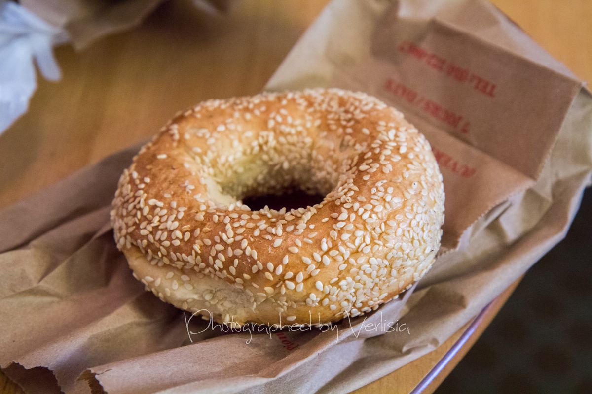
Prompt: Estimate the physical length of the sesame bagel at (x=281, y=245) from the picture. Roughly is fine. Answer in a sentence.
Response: The longest side of the sesame bagel at (x=281, y=245) is approximately 108 mm.

